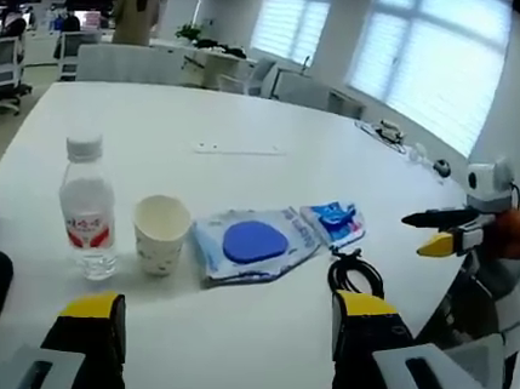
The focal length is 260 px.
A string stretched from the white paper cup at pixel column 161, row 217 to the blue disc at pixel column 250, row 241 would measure 0.151 m.
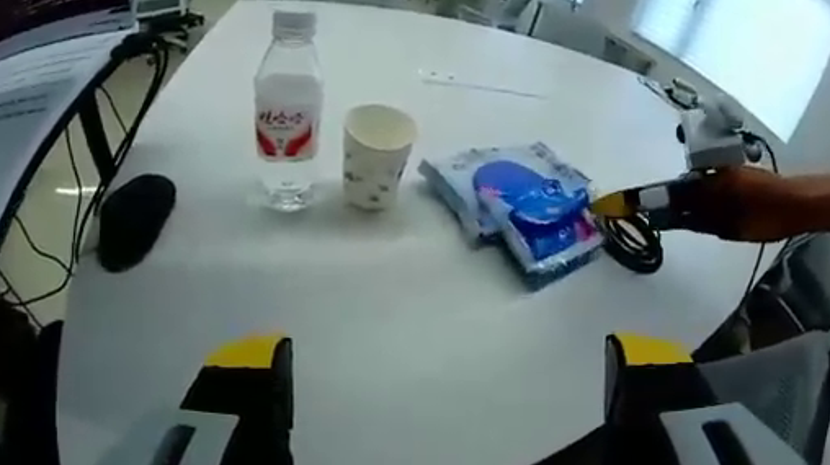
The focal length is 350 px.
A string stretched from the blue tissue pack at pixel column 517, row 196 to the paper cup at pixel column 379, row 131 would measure 0.160 m.
